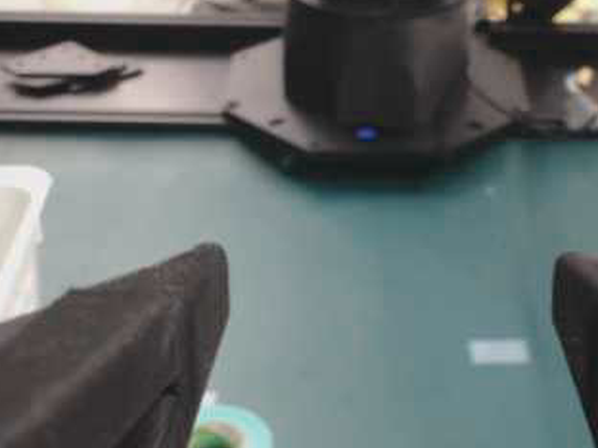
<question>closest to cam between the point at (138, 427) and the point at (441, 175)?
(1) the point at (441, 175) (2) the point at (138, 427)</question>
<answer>2</answer>
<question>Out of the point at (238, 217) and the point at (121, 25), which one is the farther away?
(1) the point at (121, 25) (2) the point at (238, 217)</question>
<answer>1</answer>
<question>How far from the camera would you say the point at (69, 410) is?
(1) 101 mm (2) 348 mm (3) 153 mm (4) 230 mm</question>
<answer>1</answer>
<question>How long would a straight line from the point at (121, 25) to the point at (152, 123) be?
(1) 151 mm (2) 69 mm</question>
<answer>1</answer>
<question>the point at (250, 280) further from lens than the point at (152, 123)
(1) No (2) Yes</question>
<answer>1</answer>
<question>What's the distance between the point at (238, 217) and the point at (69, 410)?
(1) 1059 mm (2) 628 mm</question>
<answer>2</answer>
